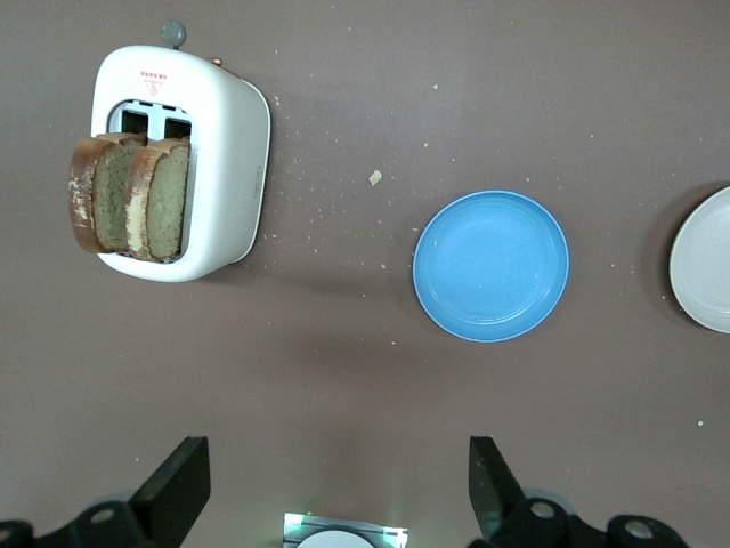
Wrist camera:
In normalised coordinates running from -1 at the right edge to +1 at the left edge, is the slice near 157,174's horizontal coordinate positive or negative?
Positive
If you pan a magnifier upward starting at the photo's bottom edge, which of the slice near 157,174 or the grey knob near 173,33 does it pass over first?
The slice
